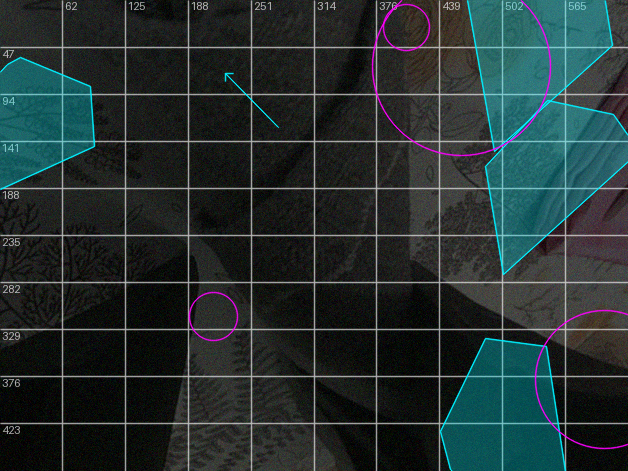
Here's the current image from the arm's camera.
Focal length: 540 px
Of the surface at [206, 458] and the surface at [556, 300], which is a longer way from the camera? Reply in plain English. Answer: The surface at [556, 300], by depth.
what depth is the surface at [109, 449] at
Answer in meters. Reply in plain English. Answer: 0.088 metres.
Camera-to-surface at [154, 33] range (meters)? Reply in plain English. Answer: 0.079 metres, roughly.
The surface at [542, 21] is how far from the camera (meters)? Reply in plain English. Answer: I'd say 0.178 metres.
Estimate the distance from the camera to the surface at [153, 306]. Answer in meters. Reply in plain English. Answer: Depth: 0.110 metres.
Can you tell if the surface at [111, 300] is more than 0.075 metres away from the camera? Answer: yes
